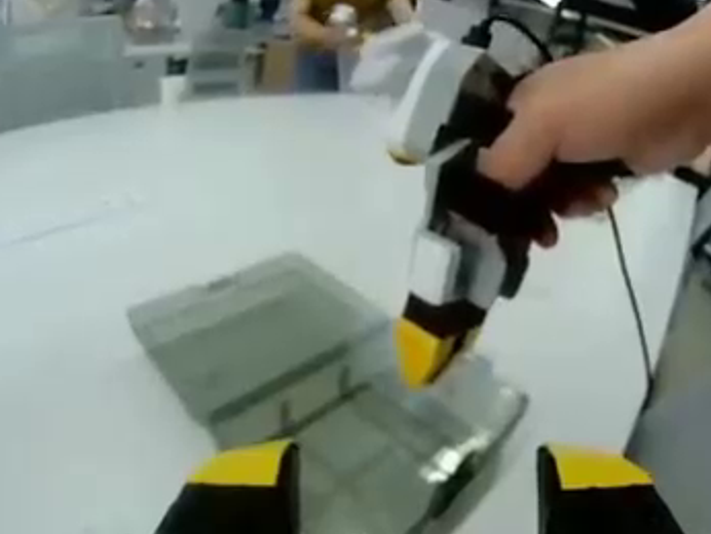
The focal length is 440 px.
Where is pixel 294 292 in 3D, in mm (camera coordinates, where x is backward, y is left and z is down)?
(-363, 51, 21)

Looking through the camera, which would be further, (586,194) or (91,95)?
(91,95)

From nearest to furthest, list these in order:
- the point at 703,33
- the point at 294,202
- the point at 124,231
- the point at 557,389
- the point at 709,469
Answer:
1. the point at 703,33
2. the point at 709,469
3. the point at 557,389
4. the point at 124,231
5. the point at 294,202

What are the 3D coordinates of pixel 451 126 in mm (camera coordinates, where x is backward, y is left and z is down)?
(-196, -44, -67)

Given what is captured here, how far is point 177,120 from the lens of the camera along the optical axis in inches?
35.59

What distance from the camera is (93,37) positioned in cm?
94.2

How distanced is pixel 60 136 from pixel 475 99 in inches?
35.53

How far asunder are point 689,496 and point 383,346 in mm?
252

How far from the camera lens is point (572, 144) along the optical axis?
167 millimetres

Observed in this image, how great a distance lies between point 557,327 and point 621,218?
1.682 feet

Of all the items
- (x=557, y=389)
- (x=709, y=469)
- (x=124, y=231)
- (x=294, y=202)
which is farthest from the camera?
(x=294, y=202)

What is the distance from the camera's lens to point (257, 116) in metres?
1.006

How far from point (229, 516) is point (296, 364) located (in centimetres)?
20.9

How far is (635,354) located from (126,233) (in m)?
0.576

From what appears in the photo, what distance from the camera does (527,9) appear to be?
4.132 meters

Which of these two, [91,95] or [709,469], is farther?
[91,95]

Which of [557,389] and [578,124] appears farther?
[557,389]

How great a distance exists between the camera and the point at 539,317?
1.388ft

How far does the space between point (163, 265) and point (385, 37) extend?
31.4cm

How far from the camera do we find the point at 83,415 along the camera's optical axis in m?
0.246

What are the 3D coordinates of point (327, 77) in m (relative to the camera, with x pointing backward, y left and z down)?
(-1.565, 0.121, -0.724)

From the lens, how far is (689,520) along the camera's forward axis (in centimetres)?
18.1

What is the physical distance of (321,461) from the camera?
0.255m
